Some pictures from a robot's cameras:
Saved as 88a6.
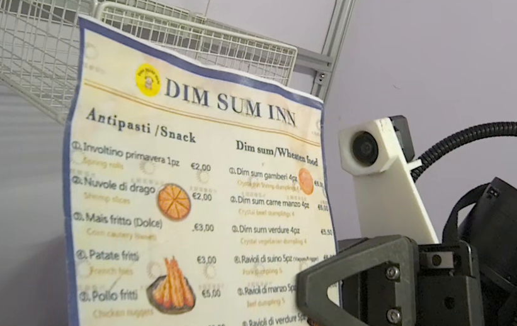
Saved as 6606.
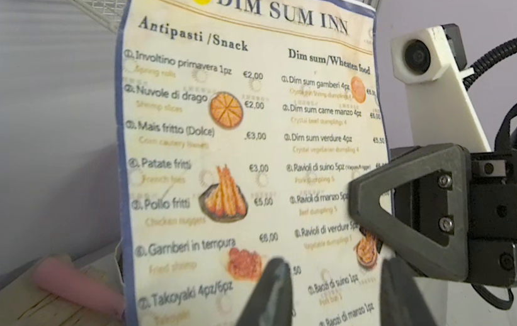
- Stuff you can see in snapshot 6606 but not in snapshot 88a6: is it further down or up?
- down
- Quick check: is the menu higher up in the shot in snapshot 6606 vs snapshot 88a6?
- yes
